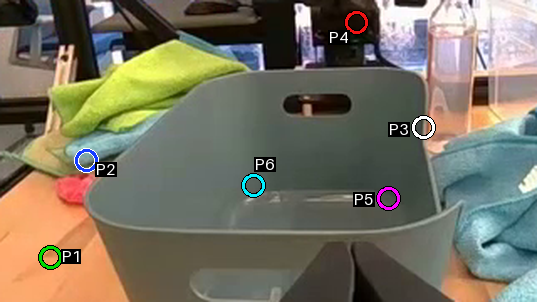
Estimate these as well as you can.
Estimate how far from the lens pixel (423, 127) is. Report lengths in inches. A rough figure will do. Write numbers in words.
Sixteen inches

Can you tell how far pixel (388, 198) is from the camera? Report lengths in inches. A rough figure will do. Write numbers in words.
Nineteen inches

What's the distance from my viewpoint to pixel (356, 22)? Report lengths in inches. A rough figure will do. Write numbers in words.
Twenty-two inches

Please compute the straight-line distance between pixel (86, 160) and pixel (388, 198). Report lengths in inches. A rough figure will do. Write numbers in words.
Twelve inches

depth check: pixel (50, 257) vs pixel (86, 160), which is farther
Pixel (86, 160)

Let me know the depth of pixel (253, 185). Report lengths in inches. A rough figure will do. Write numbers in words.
Twenty inches

